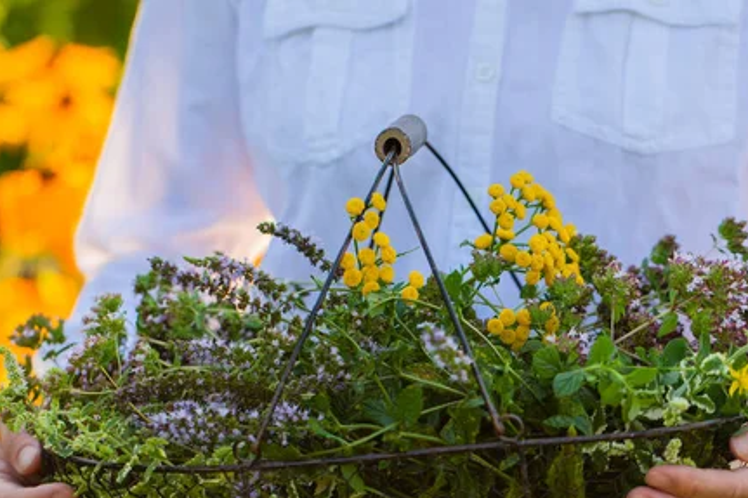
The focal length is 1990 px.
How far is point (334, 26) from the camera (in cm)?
135.4
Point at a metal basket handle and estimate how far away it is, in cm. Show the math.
Pixel: (391, 160)
Edge pixels: (255, 462), (422, 122)
Span in the image = √((422 − 255)² + (462 − 122)²) = 379 px
Real span ≈ 20.1 cm
Depth = focal length × real span / span in the image = 1990 × 20.1 / 379 = 105.5 cm
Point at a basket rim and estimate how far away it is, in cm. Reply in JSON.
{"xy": [412, 455], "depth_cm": 97.6}
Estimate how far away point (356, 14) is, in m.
1.35
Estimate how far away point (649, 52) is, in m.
1.29
